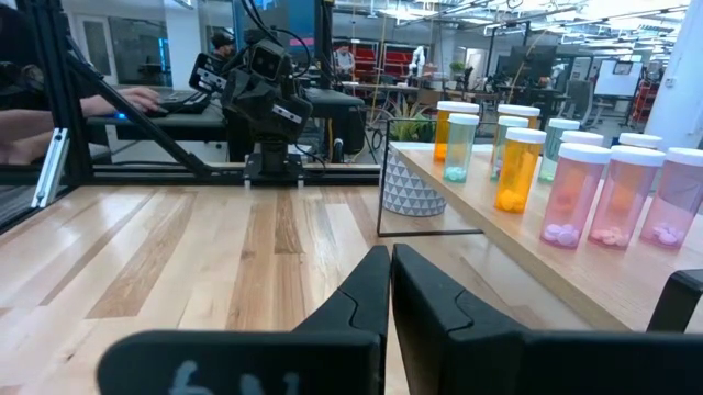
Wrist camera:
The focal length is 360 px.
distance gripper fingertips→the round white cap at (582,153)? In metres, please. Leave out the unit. 0.154
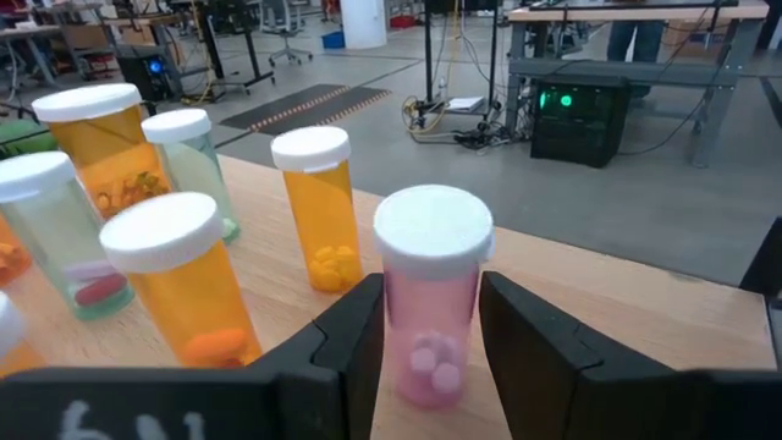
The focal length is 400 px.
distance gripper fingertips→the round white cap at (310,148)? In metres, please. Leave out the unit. 0.064
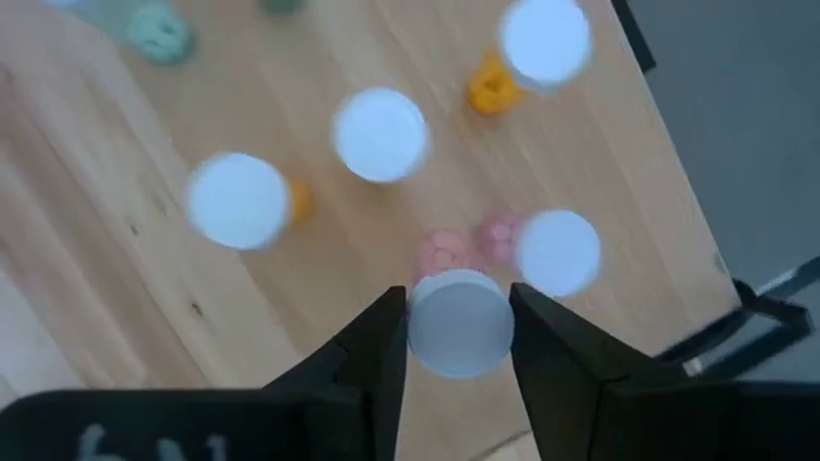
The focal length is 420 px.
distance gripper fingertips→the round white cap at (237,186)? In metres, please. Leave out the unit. 0.068
